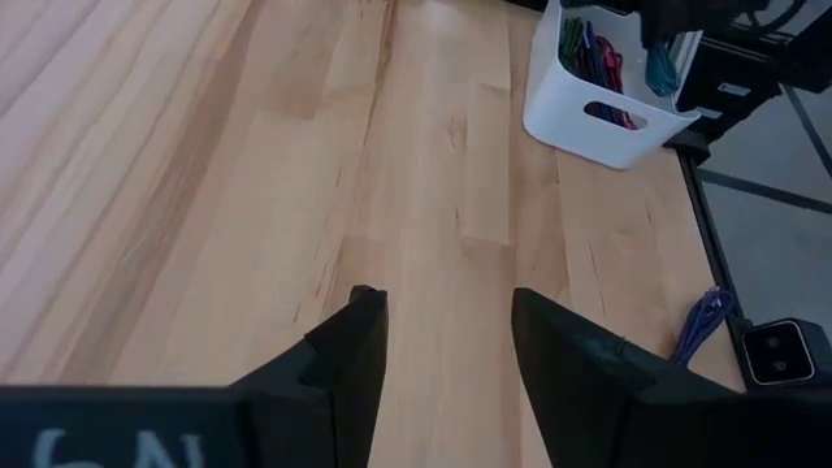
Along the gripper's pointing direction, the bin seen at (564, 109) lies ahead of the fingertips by 31.6cm.
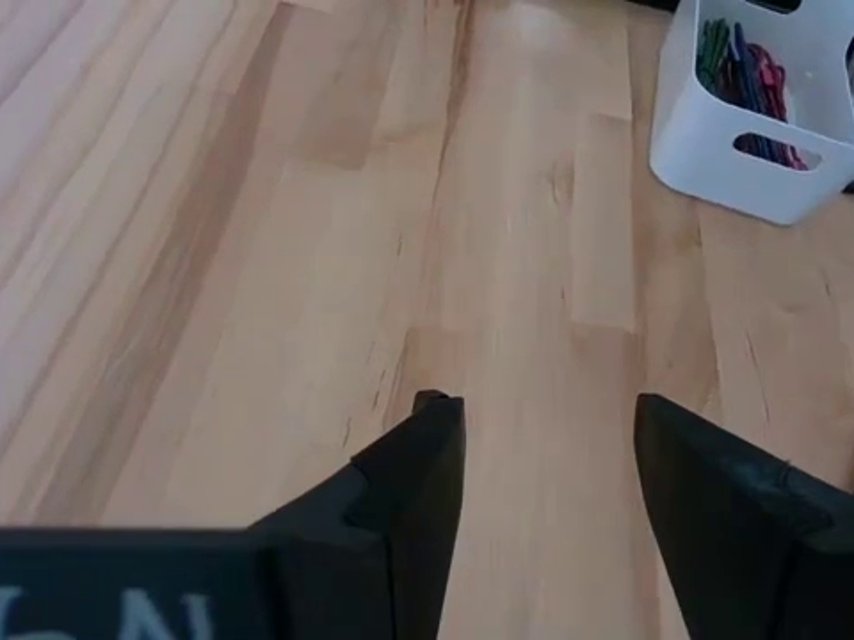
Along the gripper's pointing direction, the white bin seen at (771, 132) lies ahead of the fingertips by 28.6cm.
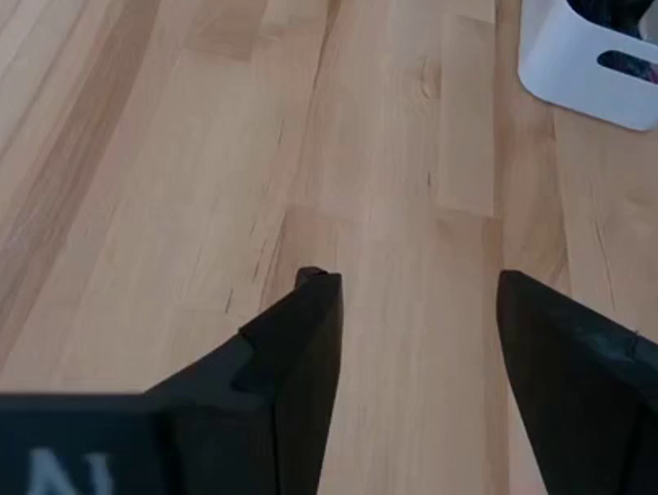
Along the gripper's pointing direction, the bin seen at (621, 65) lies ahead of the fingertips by 30.5cm.
